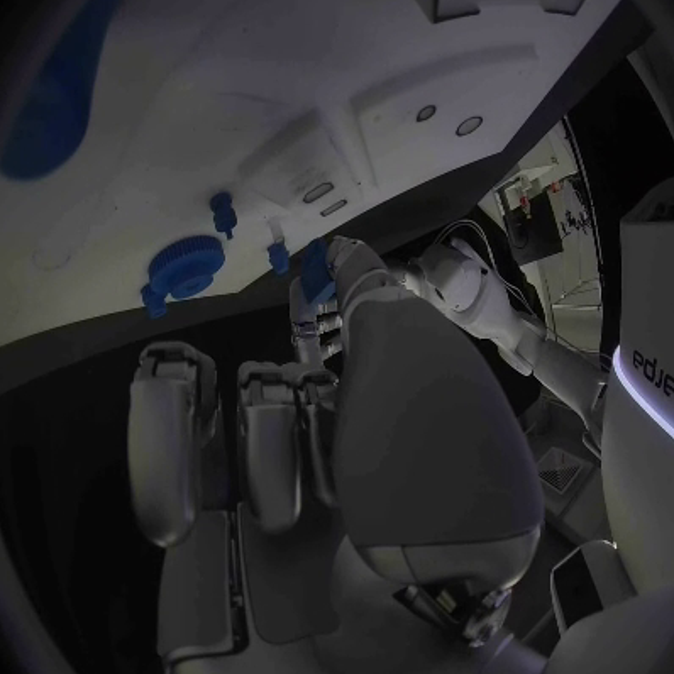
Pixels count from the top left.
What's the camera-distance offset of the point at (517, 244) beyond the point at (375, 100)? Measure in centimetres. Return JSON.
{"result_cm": 121}
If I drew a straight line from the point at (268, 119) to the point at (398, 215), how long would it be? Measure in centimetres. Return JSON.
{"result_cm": 29}
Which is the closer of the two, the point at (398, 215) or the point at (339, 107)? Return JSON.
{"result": "point at (339, 107)"}
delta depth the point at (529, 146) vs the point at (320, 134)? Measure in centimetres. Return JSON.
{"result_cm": 9}
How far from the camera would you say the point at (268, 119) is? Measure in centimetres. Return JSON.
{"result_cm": 8}
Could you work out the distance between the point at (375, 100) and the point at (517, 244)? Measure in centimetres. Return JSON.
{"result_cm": 183}
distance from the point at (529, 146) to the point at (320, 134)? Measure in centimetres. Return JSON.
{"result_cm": 29}
